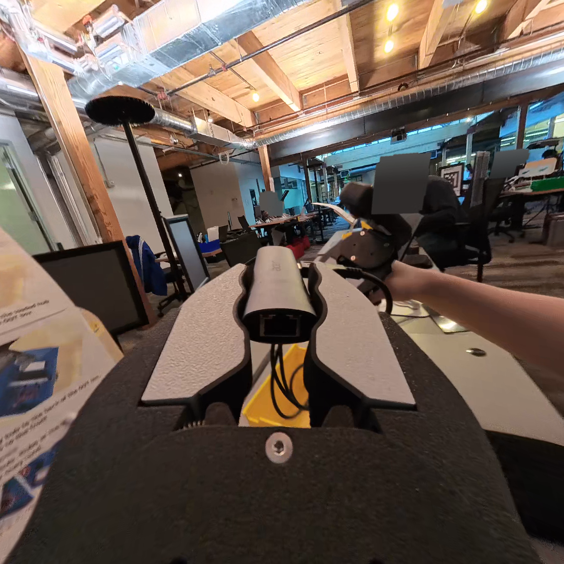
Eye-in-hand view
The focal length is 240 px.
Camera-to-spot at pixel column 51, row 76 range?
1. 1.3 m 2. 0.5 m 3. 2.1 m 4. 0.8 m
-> 3
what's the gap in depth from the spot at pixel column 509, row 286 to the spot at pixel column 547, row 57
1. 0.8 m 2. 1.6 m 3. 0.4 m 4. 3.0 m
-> 2
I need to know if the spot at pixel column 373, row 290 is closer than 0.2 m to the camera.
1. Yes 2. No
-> 2
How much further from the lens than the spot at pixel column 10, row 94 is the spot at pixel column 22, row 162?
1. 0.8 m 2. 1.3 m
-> 1
